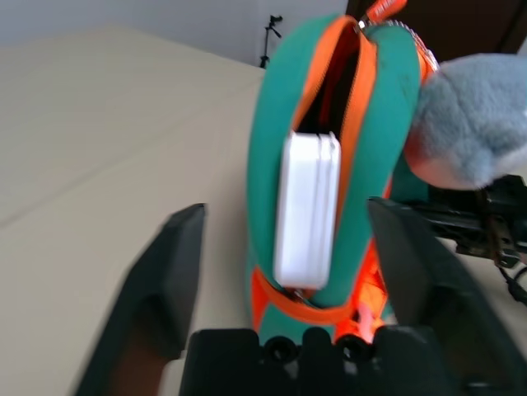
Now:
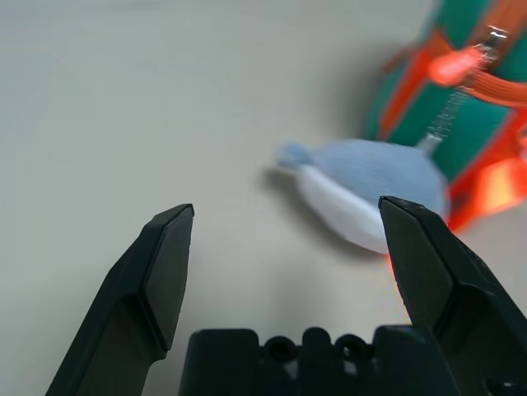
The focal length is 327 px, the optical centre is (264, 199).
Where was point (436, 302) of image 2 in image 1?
on the gripper
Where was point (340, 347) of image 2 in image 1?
on the gripper
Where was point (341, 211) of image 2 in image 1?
out of view
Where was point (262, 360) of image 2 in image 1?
on the gripper
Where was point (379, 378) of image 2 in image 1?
on the gripper
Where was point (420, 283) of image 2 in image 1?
on the gripper
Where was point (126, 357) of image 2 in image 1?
on the gripper
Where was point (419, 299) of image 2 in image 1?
on the gripper
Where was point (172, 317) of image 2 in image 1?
on the gripper
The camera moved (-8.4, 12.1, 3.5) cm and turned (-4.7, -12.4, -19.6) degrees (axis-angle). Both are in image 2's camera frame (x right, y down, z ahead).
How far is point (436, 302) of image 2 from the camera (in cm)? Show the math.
In image 1: it moves with the camera, so can't triangulate
Depth: about 8.2 cm
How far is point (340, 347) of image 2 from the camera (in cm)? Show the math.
In image 1: it moves with the camera, so can't triangulate
Depth: about 6.4 cm
